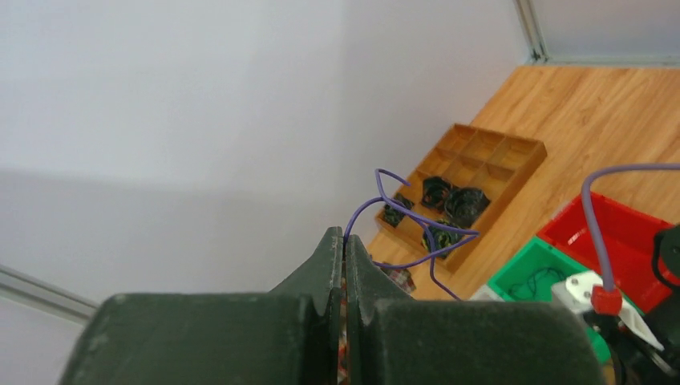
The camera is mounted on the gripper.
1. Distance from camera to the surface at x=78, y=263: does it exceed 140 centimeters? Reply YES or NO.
NO
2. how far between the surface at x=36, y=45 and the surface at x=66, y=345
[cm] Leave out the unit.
51.2
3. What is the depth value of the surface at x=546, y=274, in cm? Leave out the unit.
62.0
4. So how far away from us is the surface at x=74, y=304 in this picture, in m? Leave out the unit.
0.617
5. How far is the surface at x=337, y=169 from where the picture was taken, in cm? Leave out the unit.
82.3
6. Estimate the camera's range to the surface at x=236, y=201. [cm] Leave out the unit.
72.3
